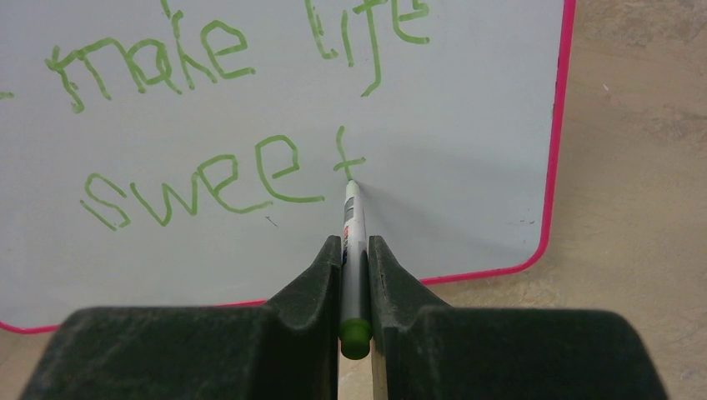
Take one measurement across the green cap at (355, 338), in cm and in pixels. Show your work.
Actual span ≈ 1.0 cm
Endpoints: (355, 318), (355, 359)
Span in pixels = 359 − 318 = 41 px
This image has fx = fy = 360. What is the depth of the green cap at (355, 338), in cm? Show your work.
Distance = focal length × actual span ÷ span in pixels = 360 × 1.0 ÷ 41 = 8.8 cm
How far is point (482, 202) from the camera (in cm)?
22.8
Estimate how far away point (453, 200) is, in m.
0.227
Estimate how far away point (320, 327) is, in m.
0.064
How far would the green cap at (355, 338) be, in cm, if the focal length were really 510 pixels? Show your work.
Distance = focal length × actual span ÷ span in pixels = 510 × 1.0 ÷ 41 = 12.4 cm
